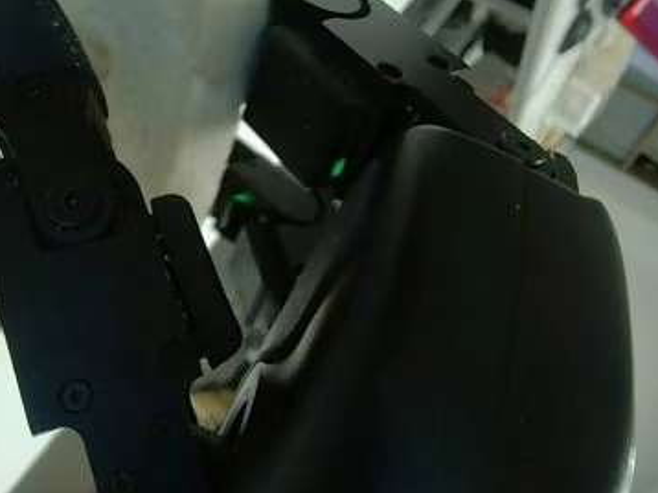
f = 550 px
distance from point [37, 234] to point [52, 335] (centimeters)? 1.4 cm.
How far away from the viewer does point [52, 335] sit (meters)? 0.068 m.
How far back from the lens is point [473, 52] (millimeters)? 2895 mm.
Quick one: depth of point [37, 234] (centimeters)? 7.0 cm.
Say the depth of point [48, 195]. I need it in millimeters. 71 mm.
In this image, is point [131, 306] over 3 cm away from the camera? Yes.
